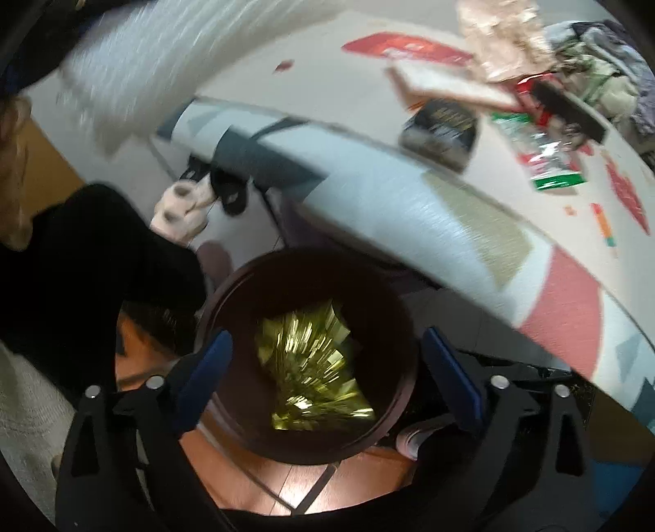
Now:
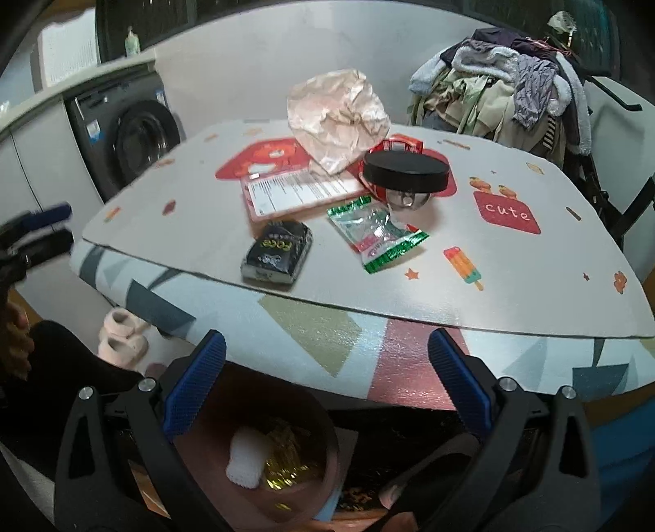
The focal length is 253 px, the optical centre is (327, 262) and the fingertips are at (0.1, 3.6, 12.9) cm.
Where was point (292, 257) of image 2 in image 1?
[468, 139]
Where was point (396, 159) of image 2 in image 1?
[563, 95]
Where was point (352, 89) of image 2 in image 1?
[523, 12]
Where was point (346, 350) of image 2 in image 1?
[515, 265]
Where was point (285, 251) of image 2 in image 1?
[463, 130]
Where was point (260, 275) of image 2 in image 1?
[433, 145]
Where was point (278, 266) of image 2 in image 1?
[457, 142]
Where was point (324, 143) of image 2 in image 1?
[487, 49]
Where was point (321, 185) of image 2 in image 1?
[478, 87]
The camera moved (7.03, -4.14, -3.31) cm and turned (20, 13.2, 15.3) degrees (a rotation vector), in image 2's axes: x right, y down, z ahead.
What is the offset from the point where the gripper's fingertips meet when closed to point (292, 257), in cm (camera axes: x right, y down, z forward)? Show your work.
In image 1: (468, 139)
Lens distortion: too large to triangulate
Estimated depth ≈ 20.5 cm
Right of the camera = (x - centre x) * depth / focal length = (292 - 327) * 20.5 / 253 = -2.8 cm
Down from the camera = (y - centre y) * depth / focal length = (257 - 262) * 20.5 / 253 = -0.4 cm
Offset = (right, down, depth) - fingertips = (-2.8, -0.4, 20.5) - (0.1, 3.6, 12.9) = (-2.9, -4.0, 7.6) cm
Between the fingers? no
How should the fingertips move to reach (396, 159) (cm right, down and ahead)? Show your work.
In image 1: (563, 95)
Lens distortion: too large to triangulate
Estimated depth ≈ 23.8 cm
Right of the camera ≈ 7.1 cm
Down from the camera ≈ -10.6 cm
Offset = (right, down, depth) - fingertips = (7.1, -10.6, 23.8) - (0.1, 3.6, 12.9) = (7.0, -14.2, 10.9) cm
Between the fingers? no
